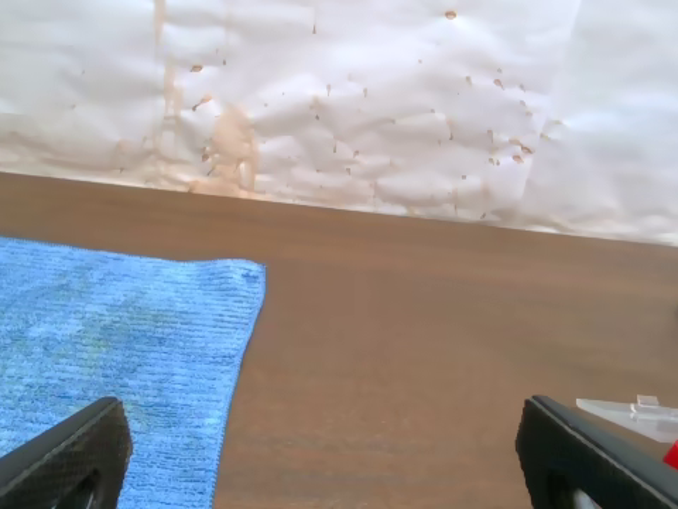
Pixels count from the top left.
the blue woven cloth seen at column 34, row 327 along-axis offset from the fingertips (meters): 0.21
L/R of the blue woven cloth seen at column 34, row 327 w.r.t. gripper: left
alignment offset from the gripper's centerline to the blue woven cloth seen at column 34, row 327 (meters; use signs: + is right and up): -0.23, -0.13
